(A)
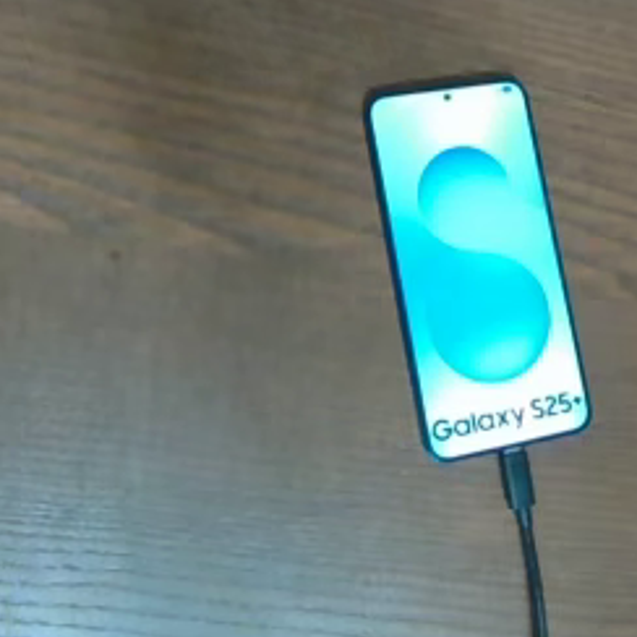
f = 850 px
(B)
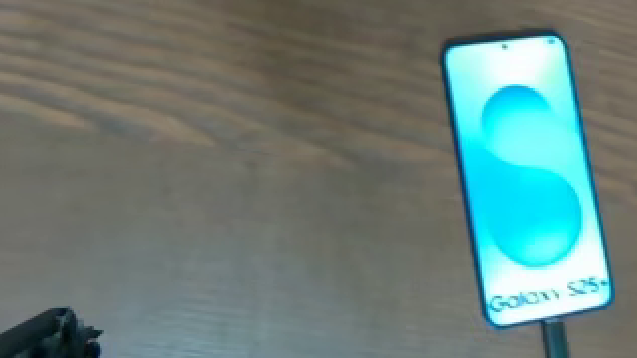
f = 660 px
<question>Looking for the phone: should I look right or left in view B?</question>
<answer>Right.</answer>
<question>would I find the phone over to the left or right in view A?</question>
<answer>Right.</answer>
